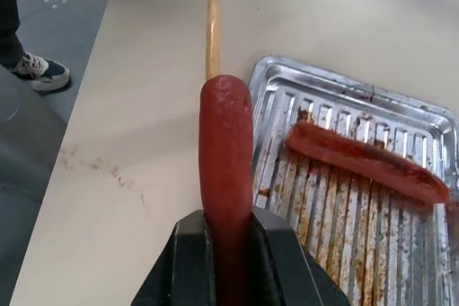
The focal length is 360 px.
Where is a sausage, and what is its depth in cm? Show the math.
Position in the image: (365, 159)
Opposite edges: (291, 130), (450, 194)
Span in pixels = √((450 − 291)² + (194 − 130)²) = 171 px
Real span ≈ 9.8 cm
Depth = focal length × real span / span in pixels = 360 × 9.8 / 171 = 20.6 cm
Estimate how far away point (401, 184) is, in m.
0.201
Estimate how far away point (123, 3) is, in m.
0.255
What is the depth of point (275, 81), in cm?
23.1
